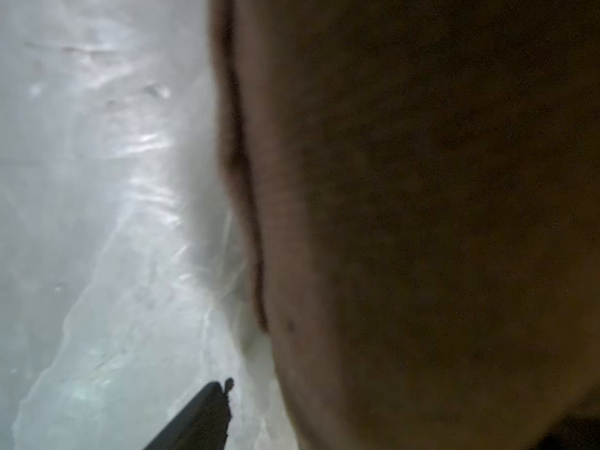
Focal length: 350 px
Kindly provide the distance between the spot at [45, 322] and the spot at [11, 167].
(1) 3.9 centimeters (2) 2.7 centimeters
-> (1)
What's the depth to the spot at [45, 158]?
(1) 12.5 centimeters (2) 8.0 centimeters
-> (2)
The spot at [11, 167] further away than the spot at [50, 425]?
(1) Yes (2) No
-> (2)
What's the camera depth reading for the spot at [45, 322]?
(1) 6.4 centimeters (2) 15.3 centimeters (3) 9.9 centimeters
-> (3)
